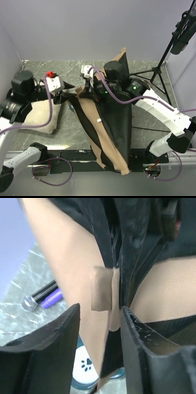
(1) Give me the side offset to the teal bowl @ column 83, row 364, measured from the fingertips. I need it in metres.
Solution: The side offset from the fingertips to the teal bowl @ column 83, row 364 works out to 0.060 m to the left.
(2) Distance the end effector must still advance to draw even with the teal bowl @ column 83, row 364 (metres)?
Solution: Only counting the approach direction, the teal bowl @ column 83, row 364 is forward of the fingertip plane by 0.081 m.
